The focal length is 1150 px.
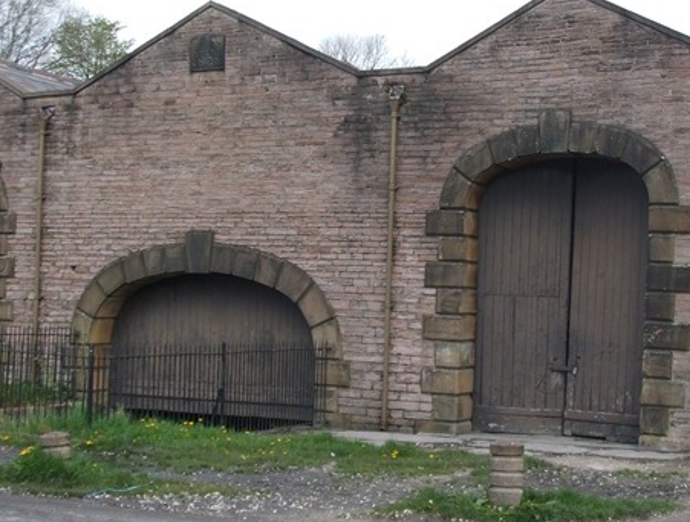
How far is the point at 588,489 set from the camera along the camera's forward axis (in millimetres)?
11033

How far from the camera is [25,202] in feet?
59.2

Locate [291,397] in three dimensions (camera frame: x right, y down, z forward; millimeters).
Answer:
(-757, 1925, 16299)

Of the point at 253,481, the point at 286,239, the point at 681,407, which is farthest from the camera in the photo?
the point at 286,239

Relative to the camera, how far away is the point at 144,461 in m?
12.1

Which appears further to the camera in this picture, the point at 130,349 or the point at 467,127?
the point at 130,349

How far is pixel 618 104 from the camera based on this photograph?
14096mm

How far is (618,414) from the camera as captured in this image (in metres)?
14.6

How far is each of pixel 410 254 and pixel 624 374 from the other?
3.15 meters

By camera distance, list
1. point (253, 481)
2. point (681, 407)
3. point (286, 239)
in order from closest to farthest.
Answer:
point (253, 481) → point (681, 407) → point (286, 239)

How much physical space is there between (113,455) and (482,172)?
591 cm

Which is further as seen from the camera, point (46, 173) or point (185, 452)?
point (46, 173)

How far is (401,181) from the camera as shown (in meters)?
15.3

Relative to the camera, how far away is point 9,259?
18099 millimetres

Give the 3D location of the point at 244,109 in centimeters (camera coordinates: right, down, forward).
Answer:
(-144, -215, 1647)

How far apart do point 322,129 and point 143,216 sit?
3174 millimetres

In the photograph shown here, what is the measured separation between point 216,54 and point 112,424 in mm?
5857

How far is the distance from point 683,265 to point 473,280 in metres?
2.83

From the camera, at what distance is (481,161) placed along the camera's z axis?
14863mm

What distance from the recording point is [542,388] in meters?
15.1

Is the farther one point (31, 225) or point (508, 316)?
point (31, 225)

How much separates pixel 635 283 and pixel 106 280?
25.4 feet

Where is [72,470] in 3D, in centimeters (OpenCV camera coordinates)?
(-262, 201, 1108)
